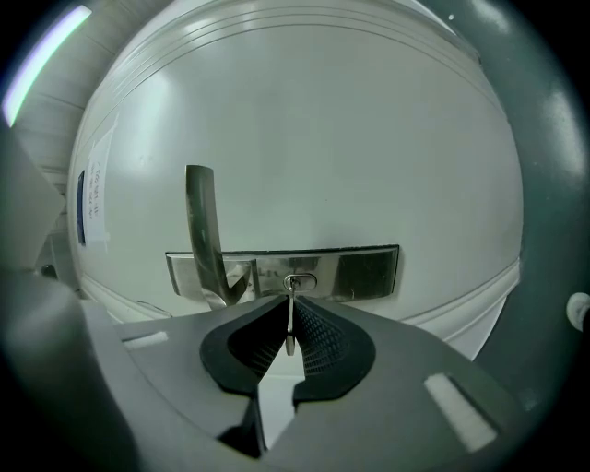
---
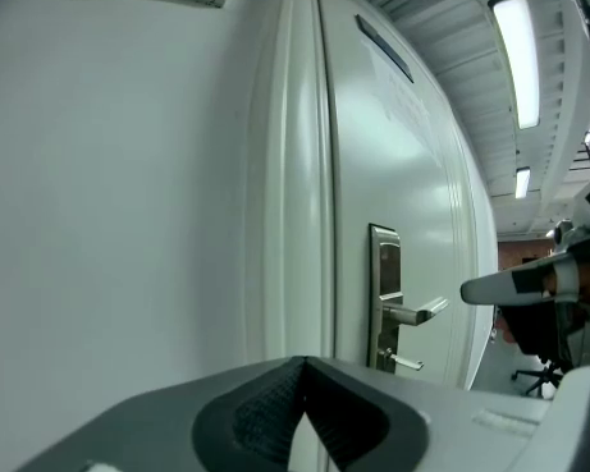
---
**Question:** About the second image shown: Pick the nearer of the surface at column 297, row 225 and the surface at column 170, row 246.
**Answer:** the surface at column 170, row 246

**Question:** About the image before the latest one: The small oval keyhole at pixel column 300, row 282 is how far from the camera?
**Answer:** approx. 6.1 in

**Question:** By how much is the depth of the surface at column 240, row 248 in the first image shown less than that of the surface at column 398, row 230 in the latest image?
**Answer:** 5.8 in

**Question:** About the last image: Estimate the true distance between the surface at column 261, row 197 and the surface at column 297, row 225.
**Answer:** approx. 1.6 in

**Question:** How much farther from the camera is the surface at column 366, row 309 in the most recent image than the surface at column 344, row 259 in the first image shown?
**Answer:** 3.2 in

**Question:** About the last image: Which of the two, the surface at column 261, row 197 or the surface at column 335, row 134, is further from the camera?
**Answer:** the surface at column 335, row 134

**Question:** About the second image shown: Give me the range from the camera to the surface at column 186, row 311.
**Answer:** approx. 5.0 in

